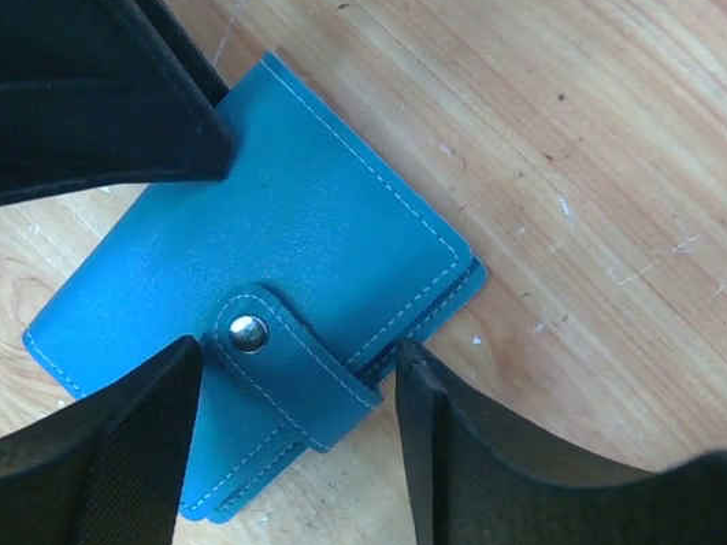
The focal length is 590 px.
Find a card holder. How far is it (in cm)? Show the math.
Position in the image: (300, 258)
Endpoints: (138, 198), (365, 416)
Size in pixels = sqrt((365 - 138)^2 + (416 - 198)^2) = 315 px
True size ≈ 8.1 cm
Depth = focal length * true size / size in pixels = 590 * 8.1 / 315 = 15.2 cm
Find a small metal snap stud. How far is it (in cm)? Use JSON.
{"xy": [248, 326], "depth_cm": 15.0}
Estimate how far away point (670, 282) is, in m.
0.145
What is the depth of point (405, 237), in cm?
14.3
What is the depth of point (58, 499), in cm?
6.9
